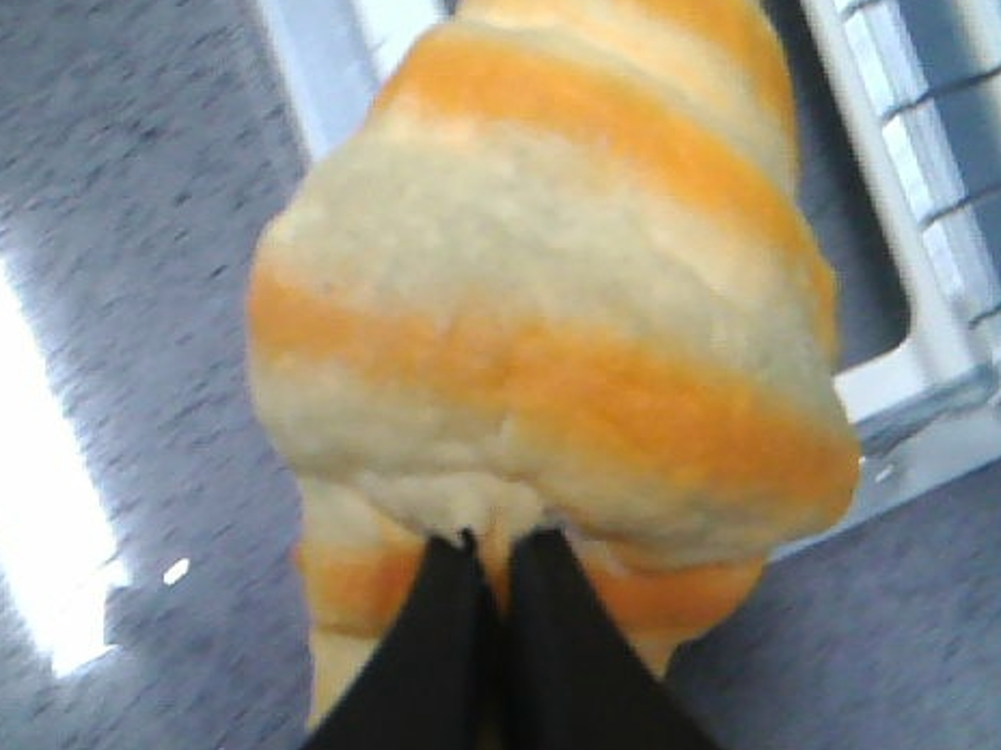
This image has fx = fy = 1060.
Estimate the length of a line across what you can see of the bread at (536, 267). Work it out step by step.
Actual size ≈ 7.0 cm
Endpoints: (248, 319), (804, 220)
Apparent size = sqrt((804 - 248)^2 + (319 - 220)^2) = 565 px
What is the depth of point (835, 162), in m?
0.308
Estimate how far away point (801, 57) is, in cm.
30.9
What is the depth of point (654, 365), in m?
0.115
